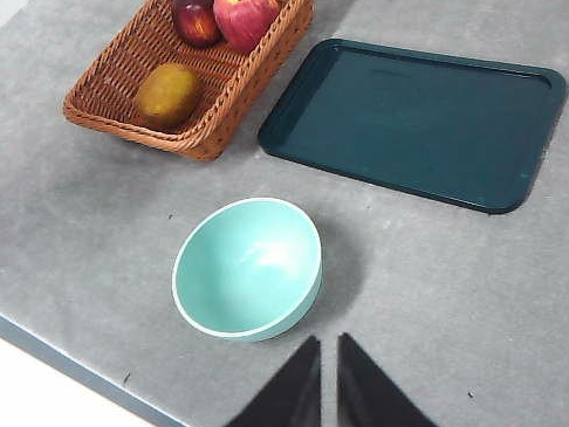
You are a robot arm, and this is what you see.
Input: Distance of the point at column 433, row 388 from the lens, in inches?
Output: 14.4
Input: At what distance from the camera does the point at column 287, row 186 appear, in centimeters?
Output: 50.9
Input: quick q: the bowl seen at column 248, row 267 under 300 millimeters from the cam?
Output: No.
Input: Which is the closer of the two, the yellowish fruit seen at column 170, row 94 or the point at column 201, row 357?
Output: point at column 201, row 357
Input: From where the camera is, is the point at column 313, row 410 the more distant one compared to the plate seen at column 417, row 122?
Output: No.
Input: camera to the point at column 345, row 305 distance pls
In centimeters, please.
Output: 42.3
